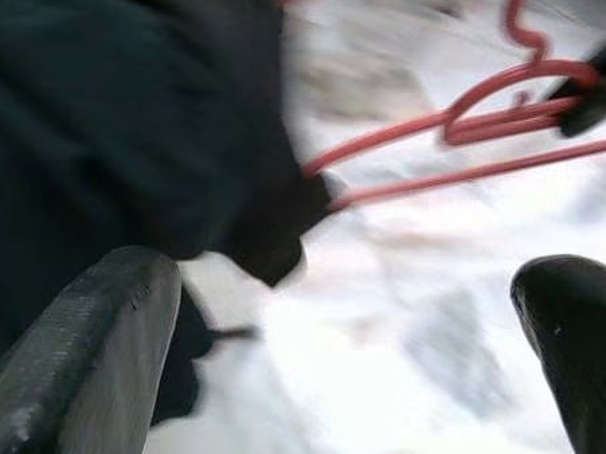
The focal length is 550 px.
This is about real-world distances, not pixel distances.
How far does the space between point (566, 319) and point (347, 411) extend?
884mm

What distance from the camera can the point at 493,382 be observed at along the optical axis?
3.031ft

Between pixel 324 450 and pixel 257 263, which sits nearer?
pixel 257 263

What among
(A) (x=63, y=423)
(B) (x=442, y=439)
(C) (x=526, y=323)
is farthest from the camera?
(B) (x=442, y=439)

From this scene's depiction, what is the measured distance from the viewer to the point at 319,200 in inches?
17.39

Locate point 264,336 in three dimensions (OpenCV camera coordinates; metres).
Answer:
(-0.073, 0.207, 1.023)

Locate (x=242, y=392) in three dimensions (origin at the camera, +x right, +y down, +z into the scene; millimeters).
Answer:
(-106, 293, 953)

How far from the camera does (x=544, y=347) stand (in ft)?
0.300

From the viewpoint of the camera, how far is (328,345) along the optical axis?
997 millimetres

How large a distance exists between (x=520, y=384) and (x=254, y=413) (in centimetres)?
45.9

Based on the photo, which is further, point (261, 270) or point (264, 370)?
point (264, 370)

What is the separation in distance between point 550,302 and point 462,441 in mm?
873

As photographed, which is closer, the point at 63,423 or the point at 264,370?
the point at 63,423

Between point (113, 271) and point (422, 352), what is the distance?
947mm

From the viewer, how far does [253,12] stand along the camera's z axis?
0.330 m

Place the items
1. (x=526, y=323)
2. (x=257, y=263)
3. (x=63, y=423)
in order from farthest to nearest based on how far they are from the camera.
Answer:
(x=257, y=263) → (x=526, y=323) → (x=63, y=423)

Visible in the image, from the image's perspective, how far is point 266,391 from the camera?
95.1 centimetres

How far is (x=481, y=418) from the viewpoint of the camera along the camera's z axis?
0.885 m

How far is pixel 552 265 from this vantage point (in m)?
0.093

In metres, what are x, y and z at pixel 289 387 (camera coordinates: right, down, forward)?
(-0.023, 0.283, 0.951)

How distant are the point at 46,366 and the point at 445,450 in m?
0.906

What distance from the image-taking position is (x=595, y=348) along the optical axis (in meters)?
0.076

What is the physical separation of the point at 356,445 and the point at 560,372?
861 millimetres
